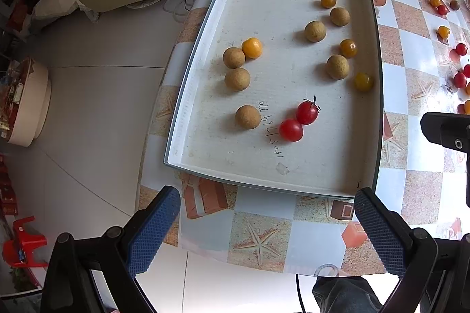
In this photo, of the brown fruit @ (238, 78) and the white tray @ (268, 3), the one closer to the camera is the brown fruit.
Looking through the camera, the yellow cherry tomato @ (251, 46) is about 225 mm away.
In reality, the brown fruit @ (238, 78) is 27 mm wide.
